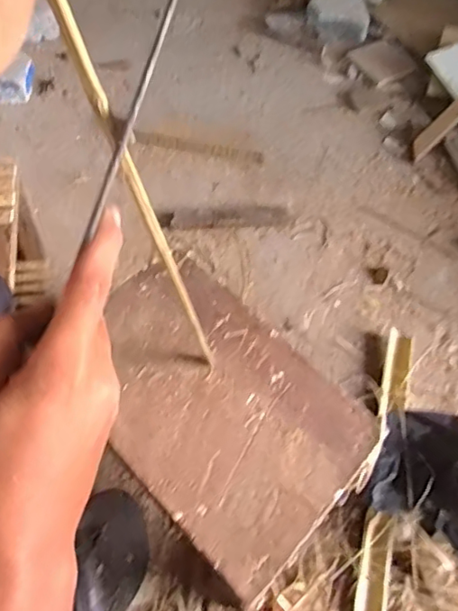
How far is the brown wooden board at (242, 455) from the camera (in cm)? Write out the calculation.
Opposite edges: (109, 300), (339, 497)
True size ≈ 32.8 cm
Apparent size = √((339 - 109)² + (497 - 300)²) = 303 px
Focal length ≈ 550 px
Depth = focal length × true size / apparent size = 550 × 32.8 / 303 = 59.5 cm
